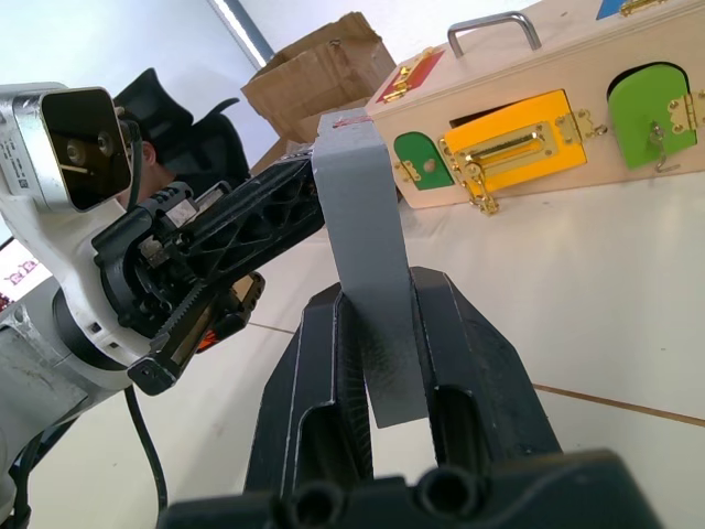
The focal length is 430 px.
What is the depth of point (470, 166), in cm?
37.5
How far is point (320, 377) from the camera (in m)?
0.07
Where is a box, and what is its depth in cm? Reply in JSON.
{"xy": [338, 65], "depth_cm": 54.7}
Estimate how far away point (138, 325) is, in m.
0.16
